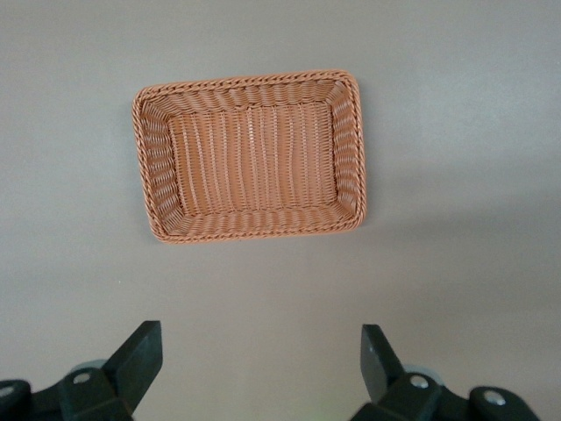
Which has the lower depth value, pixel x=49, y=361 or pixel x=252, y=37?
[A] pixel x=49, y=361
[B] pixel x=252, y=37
[B] pixel x=252, y=37
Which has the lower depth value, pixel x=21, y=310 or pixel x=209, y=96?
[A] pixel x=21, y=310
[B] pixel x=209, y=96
[B] pixel x=209, y=96
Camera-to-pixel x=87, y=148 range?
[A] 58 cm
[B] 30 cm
[A] 58 cm
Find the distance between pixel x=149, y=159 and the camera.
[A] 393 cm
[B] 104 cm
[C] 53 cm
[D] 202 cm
[C] 53 cm
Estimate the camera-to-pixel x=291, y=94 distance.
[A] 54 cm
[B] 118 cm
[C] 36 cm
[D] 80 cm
[A] 54 cm
